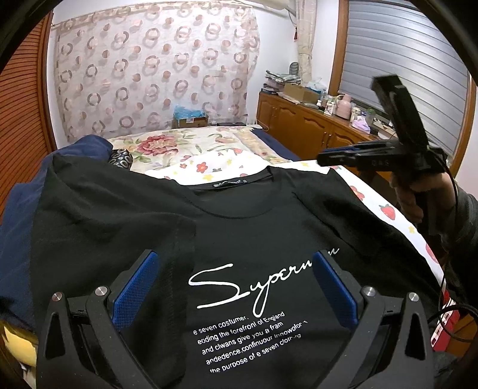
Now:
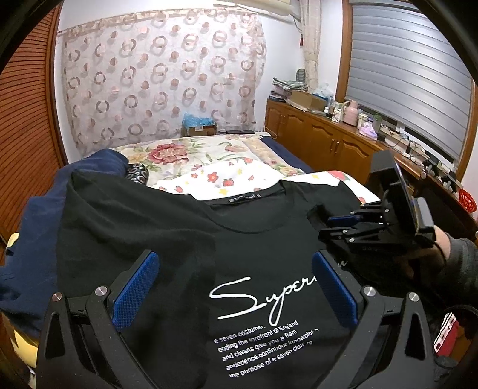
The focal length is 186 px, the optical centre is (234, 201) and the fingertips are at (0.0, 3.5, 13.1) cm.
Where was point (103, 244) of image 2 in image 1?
[79, 226]
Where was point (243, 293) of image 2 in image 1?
[225, 280]
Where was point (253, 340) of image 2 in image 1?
[235, 332]
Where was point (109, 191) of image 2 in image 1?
[90, 175]
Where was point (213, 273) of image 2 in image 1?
[192, 259]
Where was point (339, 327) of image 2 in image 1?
[335, 324]
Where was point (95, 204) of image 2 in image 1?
[73, 186]
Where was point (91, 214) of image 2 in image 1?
[69, 196]
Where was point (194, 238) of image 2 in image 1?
[174, 223]
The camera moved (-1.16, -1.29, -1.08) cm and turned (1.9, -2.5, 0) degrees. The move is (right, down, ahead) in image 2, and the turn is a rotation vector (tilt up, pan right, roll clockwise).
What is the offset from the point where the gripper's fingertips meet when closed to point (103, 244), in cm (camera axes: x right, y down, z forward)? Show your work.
In image 1: (79, 226)
Lens distortion: too large to triangulate
Estimated depth ≈ 13.1 cm
Right of the camera ≈ -11.6 cm
Down from the camera ≈ 3.8 cm
From the fingertips = (right, down, depth) - fingertips = (-11.6, 3.8, 13.1) - (0.0, 3.5, 13.1) = (-11.6, 0.3, 0.0) cm
Would closing now pinch that exact spot? no
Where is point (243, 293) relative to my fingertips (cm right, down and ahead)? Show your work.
In image 1: (225, 280)
Lens distortion: too large to triangulate
Estimated depth ≈ 18.4 cm
Right of the camera ≈ 1.0 cm
Down from the camera ≈ 9.9 cm
From the fingertips = (right, down, depth) - fingertips = (1.0, 9.9, 18.4) - (0.0, 3.5, 13.1) = (1.0, 6.4, 5.3) cm
Would closing now pinch that exact spot? no
